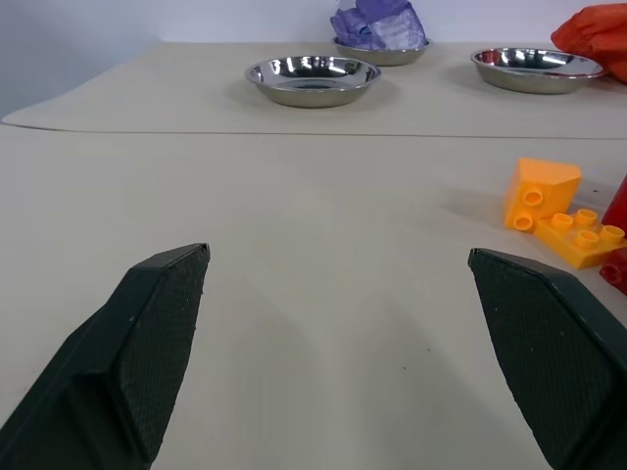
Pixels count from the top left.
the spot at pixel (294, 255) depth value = 19.8 cm
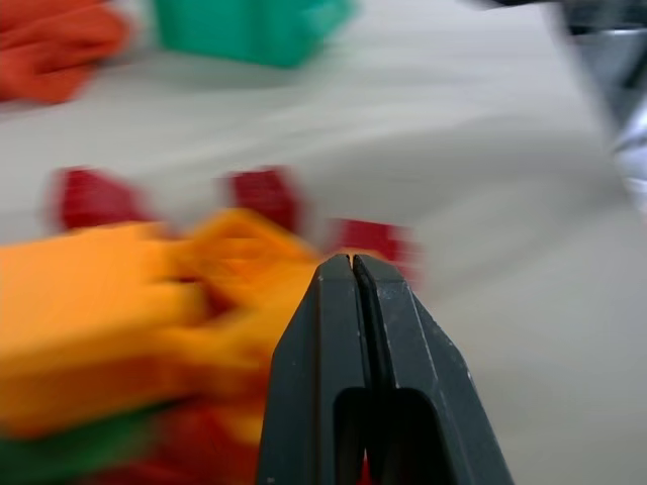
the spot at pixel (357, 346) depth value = 6.4 cm
